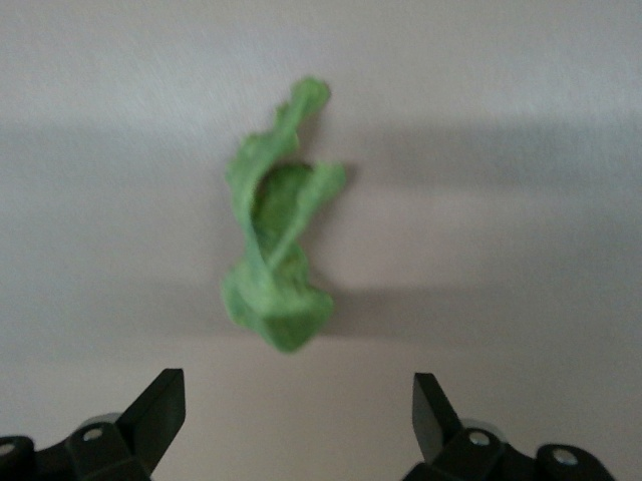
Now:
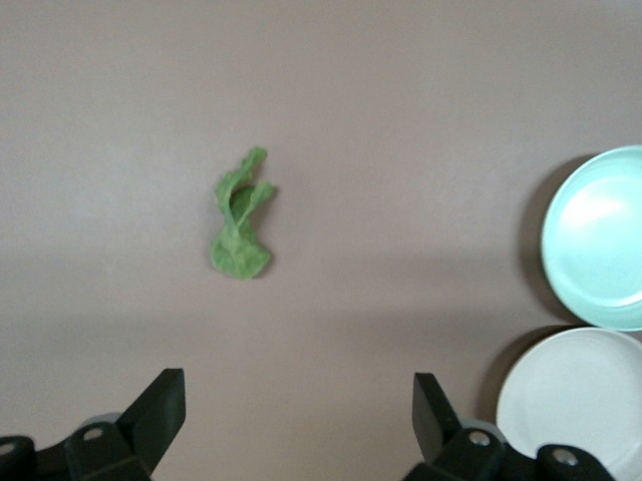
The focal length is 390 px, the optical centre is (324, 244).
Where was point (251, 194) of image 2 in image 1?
[299, 192]
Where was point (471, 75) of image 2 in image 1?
out of view
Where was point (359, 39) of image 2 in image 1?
out of view
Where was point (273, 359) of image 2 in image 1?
[336, 456]
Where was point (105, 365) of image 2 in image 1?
hidden
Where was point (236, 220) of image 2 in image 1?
[266, 254]
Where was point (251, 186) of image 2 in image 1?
[299, 166]
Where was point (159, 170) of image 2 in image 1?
[119, 132]
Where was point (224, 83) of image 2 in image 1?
out of view
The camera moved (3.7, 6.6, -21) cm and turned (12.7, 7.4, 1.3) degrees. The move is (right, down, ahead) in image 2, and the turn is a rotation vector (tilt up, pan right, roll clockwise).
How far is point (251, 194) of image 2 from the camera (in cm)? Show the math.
In image 1: (299, 192)
Lens distortion: small
Without the rotation = (299, 192) rotated by (-12.7, -7.4, -1.3) degrees = (248, 280)
Shift in y = 280 - 194 = 86 px
Pixels from centre = 280 - 244 = 36 px
Depth = (focal length * move down - pixels from centre * move ahead) / shift = (390 * 6.6 - 36 * (-21)) / 86 = (2574 - (-756)) / 86 = 3330 / 86 = 38.7 cm
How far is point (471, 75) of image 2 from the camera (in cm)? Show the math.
In image 1: out of view, so can't triangulate
Depth by eye ~ 41.9 cm
